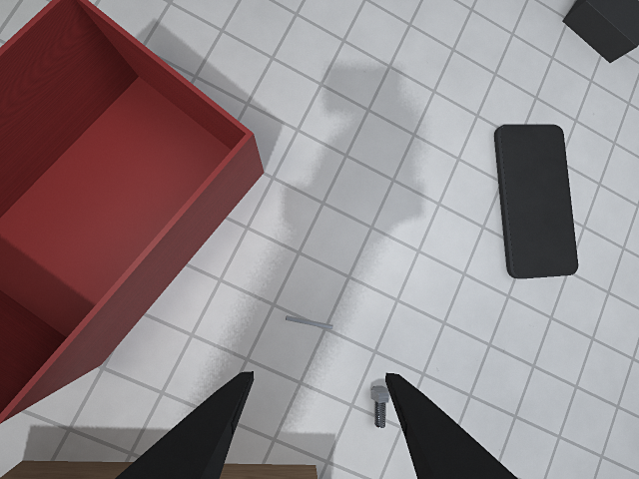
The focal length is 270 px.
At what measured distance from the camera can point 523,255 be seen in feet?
0.89

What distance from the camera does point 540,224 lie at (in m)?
0.28

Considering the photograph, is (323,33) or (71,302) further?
(323,33)

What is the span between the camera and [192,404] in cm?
23.2

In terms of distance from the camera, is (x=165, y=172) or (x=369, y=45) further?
(x=369, y=45)

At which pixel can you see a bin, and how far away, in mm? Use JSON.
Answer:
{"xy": [99, 192], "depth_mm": 232}

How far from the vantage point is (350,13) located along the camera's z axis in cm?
27.4

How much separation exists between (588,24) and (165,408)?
22.47 inches

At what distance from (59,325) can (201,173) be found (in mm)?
170

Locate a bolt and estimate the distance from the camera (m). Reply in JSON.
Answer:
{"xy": [379, 404], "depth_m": 0.240}

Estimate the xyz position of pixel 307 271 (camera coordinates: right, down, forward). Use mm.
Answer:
(-12, 30, 252)

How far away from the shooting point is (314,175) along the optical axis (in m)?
0.26

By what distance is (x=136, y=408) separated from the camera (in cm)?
22.7

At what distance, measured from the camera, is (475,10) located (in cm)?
29.1

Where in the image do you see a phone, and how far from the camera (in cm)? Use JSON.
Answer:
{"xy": [535, 201], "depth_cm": 27.6}

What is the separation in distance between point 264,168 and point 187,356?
181 mm

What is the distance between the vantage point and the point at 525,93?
29.2 centimetres

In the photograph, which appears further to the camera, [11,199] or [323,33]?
[323,33]

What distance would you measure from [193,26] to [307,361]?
0.33 meters

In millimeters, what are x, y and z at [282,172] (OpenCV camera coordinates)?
(-35, -64, 255)

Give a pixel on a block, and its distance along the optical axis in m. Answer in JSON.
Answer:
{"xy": [606, 25], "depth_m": 0.285}
